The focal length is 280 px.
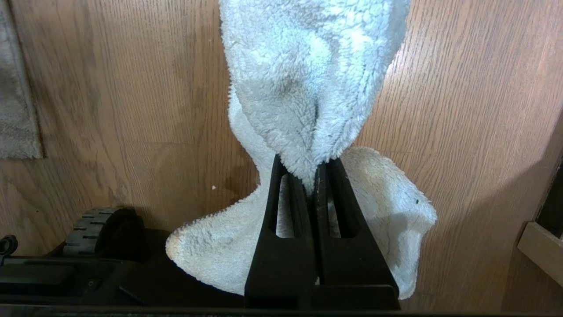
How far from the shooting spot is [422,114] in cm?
45.0

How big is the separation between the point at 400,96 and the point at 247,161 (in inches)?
10.71

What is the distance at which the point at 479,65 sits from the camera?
41.7 cm

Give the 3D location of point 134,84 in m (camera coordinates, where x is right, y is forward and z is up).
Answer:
(-0.240, 0.464, 0.132)

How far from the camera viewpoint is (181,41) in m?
0.43

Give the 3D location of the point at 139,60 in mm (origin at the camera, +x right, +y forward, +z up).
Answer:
(-226, 448, 167)

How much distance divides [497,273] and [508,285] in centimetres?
4.6

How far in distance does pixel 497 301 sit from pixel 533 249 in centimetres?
16.9

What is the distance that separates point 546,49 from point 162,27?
1.871 feet

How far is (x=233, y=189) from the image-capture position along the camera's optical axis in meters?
0.53

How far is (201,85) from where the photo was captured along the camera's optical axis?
45.6 cm

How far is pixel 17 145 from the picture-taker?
20.50 inches

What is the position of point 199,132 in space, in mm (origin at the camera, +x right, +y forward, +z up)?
(-141, 487, 55)

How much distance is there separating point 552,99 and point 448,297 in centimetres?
42.4

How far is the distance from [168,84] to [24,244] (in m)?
0.49

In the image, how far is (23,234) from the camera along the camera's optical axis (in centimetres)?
59.4

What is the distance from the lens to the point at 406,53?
0.41m

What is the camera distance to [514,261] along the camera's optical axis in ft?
1.82
